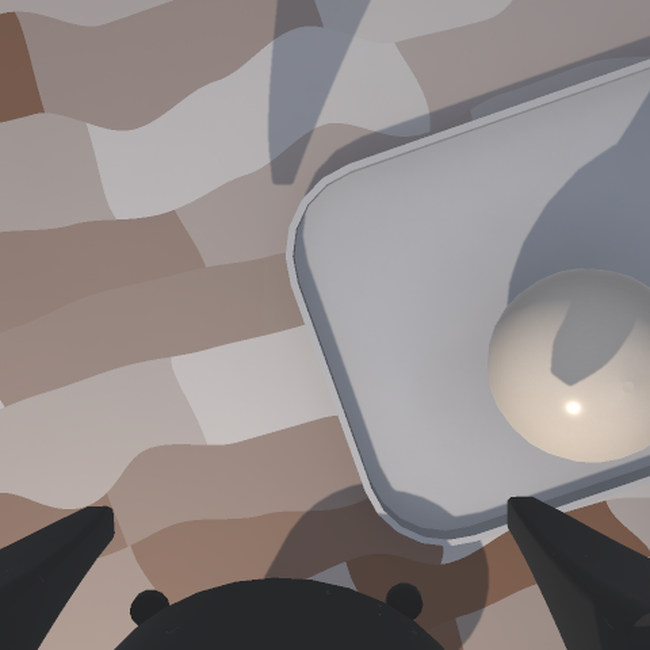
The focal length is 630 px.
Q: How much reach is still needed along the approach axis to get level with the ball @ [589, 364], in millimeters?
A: 28 mm.
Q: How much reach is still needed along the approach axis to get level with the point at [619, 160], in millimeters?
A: 92 mm.
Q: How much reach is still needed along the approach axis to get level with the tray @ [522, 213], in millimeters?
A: 92 mm.
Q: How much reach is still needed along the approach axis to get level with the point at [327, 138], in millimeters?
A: 95 mm.
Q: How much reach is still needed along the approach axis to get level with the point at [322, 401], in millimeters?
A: 95 mm.
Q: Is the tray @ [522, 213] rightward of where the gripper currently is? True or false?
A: True.
